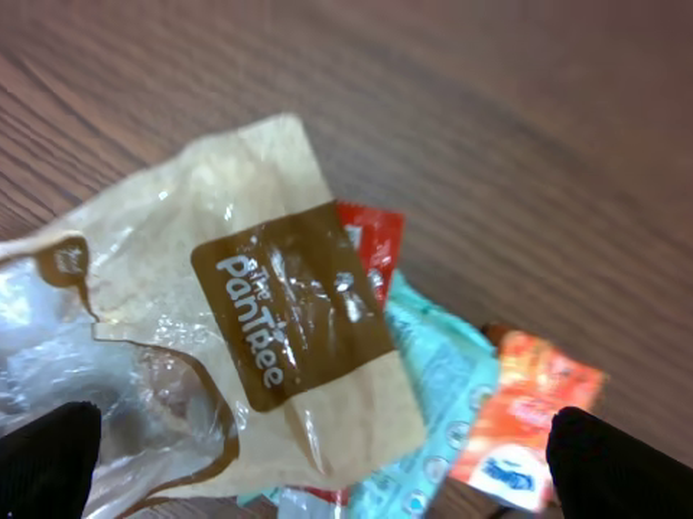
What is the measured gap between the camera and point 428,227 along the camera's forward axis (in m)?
0.230

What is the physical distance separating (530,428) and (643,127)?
16.4 cm

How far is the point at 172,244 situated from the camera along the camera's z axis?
7.07 inches

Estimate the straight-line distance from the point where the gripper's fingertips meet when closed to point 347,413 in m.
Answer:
0.099

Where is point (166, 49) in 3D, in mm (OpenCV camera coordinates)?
(-80, -93, 203)

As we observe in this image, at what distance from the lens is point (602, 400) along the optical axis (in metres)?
0.253

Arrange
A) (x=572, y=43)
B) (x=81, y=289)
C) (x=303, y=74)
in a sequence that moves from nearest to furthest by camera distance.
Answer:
(x=81, y=289)
(x=303, y=74)
(x=572, y=43)

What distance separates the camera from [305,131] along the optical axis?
0.216 m

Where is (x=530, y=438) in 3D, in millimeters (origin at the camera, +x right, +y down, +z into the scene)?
(85, 84, 220)

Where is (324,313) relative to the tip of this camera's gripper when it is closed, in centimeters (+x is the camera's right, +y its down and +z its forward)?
(-0.5, -1.3, 9.4)

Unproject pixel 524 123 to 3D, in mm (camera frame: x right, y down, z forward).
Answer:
(88, -68, 235)

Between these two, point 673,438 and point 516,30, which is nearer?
point 516,30

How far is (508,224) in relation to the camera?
0.778ft

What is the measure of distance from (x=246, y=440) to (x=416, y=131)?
0.157 m

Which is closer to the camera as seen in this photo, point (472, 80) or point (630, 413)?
point (472, 80)

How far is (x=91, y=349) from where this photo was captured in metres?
0.183

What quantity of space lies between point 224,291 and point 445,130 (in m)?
0.130

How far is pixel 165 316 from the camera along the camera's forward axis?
0.579ft

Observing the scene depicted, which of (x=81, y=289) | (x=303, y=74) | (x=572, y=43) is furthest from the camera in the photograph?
(x=572, y=43)

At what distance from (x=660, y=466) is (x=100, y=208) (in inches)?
7.91

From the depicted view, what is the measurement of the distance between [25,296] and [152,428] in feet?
0.245

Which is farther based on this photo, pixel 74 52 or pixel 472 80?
pixel 472 80

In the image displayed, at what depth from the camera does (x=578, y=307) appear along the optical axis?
0.247m

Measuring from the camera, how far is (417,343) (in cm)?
20.3

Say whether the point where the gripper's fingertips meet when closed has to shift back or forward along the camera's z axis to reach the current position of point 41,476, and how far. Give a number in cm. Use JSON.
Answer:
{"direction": "back", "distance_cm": 2.0}

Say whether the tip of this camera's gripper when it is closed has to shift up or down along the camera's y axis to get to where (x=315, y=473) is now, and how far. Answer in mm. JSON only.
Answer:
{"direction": "down", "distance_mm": 52}

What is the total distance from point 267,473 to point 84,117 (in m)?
0.172
